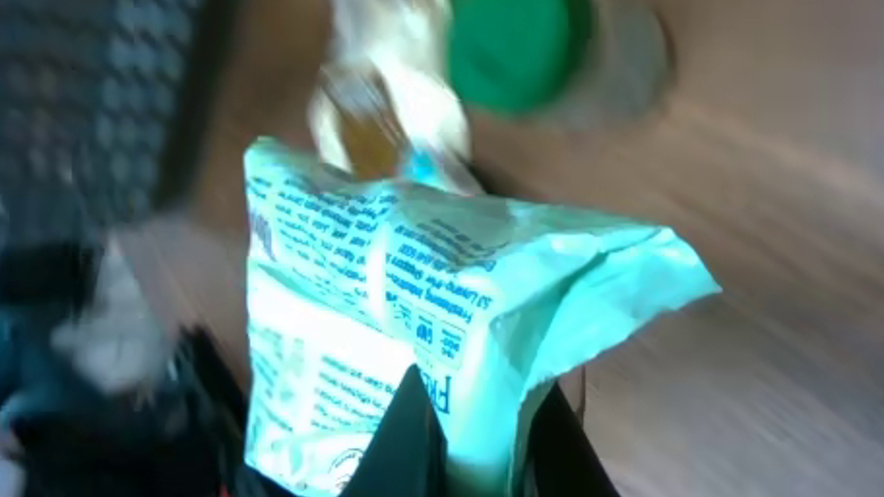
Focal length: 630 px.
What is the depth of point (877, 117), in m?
0.222
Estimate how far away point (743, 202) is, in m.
0.252
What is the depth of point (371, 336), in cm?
10.6
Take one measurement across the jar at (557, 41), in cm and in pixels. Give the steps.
Physical size ≈ 9.3 cm
Edges: (453, 21), (668, 62)
Size in pixels = √((668 − 453)² + (62 − 21)²) = 219 px
